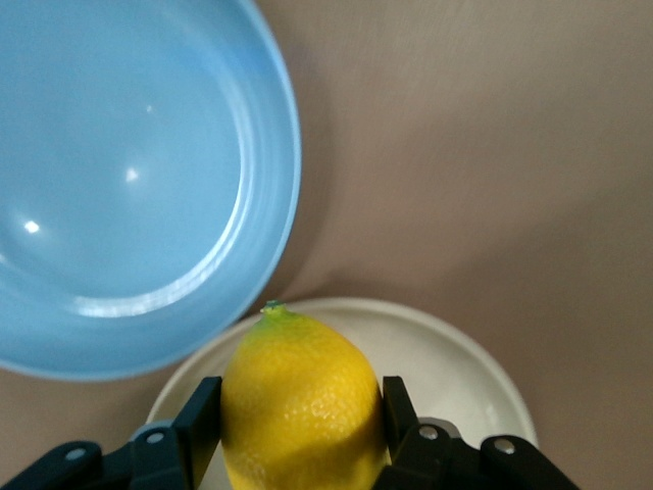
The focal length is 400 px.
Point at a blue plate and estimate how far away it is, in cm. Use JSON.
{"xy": [150, 125], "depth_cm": 18.4}
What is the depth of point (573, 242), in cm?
19.2
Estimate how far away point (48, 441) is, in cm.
21.4
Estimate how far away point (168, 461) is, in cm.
9.8
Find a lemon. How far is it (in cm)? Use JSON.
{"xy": [302, 419], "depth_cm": 12.4}
